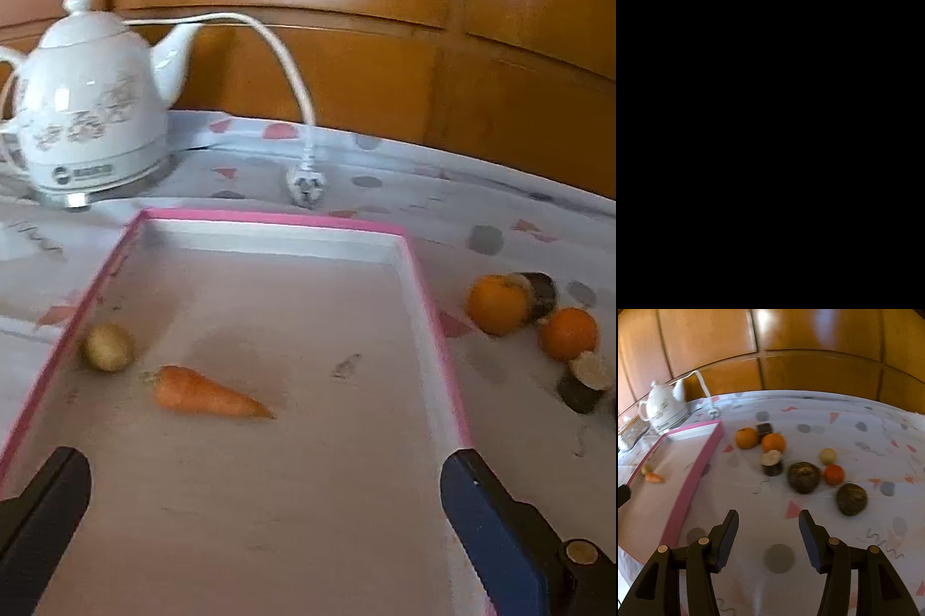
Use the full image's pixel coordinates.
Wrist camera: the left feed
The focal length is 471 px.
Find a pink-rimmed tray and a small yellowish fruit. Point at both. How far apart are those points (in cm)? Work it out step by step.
Pink-rimmed tray: pixel (436, 352), depth ≈ 22.6 cm
Small yellowish fruit: pixel (108, 348), depth ≈ 22.6 cm
Gap in the image plane ≈ 16.5 cm
Depth gap = 22.6 - 22.6 = 0.0 cm
Distance = √(gap in the image plane² + depth gap²) = √(16.5² + 0.0²) = 16.5 cm
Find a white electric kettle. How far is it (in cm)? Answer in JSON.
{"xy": [85, 114], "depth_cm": 34.7}
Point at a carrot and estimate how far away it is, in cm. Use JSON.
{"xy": [209, 393], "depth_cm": 21.2}
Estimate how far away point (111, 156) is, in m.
0.379
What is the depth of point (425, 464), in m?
0.203
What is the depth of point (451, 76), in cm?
42.6
